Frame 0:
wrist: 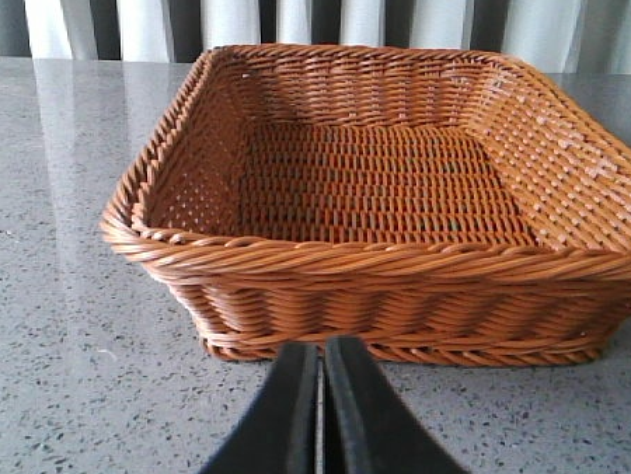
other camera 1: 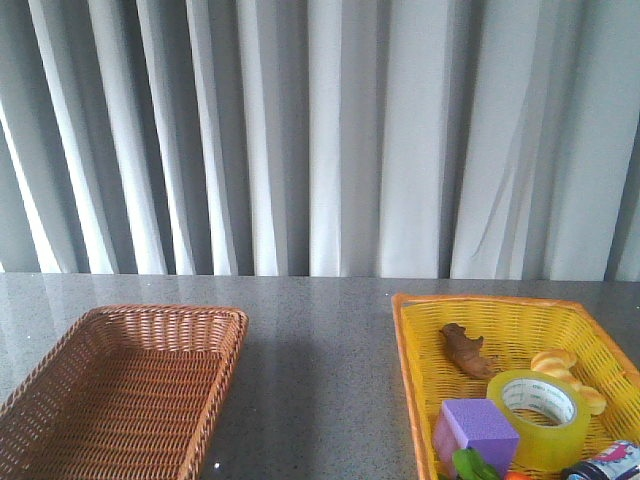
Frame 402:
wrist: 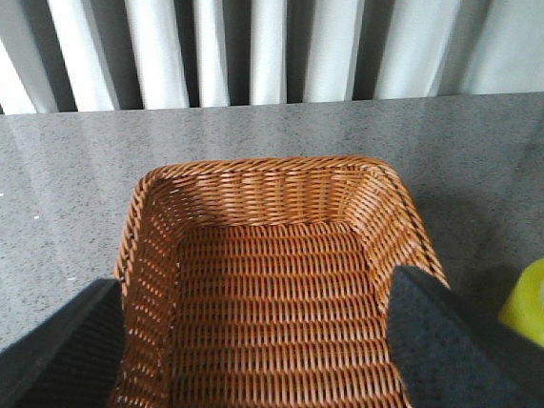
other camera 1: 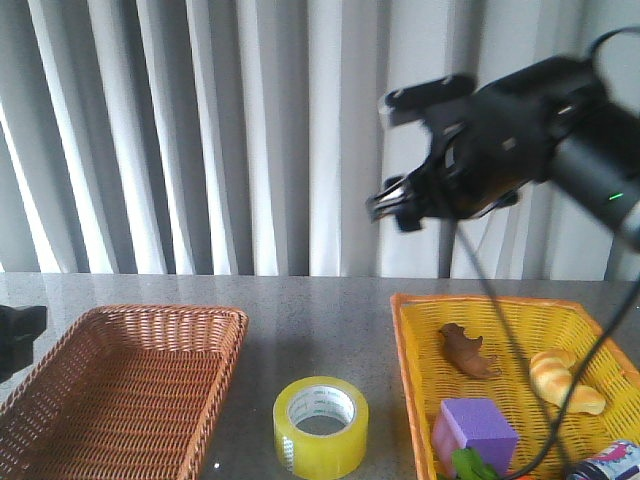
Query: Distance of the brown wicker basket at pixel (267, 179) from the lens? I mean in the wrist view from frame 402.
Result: Approximately 0.445 m.
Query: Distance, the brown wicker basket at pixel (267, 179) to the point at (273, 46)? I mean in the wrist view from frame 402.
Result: Roughly 0.235 m.
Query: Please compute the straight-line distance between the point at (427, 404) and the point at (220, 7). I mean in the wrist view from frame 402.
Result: Straight line: 0.549 m.
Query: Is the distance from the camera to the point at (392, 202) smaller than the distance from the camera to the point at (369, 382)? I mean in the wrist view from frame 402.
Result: No
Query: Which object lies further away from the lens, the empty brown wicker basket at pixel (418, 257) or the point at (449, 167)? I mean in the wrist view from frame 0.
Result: The point at (449, 167), by depth.
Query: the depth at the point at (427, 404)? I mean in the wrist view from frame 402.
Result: It's about 0.094 m away.
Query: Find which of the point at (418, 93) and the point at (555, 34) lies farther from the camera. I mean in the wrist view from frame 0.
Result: The more distant is the point at (555, 34).
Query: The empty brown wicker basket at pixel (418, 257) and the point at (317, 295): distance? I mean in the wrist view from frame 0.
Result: Just about 0.043 m.
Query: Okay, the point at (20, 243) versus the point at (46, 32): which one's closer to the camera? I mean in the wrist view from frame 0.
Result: Should be the point at (20, 243).
